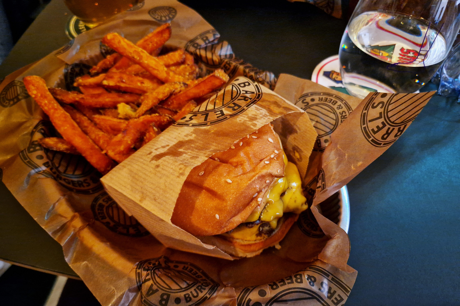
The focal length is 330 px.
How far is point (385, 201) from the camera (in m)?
0.288
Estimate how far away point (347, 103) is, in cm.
28.6
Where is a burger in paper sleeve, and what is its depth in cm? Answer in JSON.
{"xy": [242, 196], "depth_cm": 22.7}
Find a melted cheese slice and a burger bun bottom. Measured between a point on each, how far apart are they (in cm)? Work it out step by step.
Melted cheese slice: at (276, 203), depth: about 24.9 cm
Burger bun bottom: at (251, 245), depth: about 26.1 cm
Gap in the image plane: about 3.9 cm
Depth gap = 26.1 - 24.9 = 1.2 cm
Straight-line distance = sqrt(gap in the image plane^2 + depth gap^2) = sqrt(3.9^2 + 1.2^2) = 4.1 cm
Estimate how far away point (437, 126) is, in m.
0.337
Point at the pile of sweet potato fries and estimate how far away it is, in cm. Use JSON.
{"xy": [124, 99], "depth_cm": 30.7}
